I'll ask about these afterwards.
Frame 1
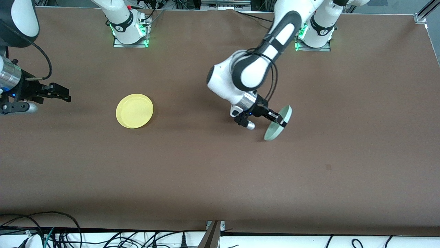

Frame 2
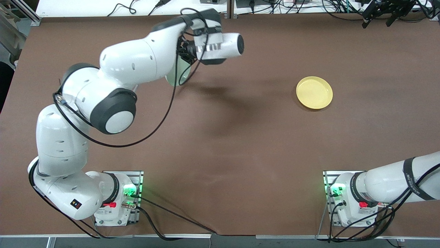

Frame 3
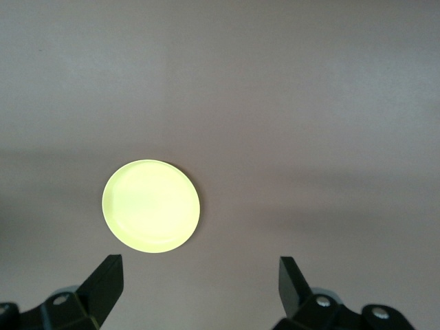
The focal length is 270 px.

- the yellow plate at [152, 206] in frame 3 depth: 51.2 centimetres
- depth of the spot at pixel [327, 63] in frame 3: 45.7 centimetres
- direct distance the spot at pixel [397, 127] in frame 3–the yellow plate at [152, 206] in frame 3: 47.5 centimetres
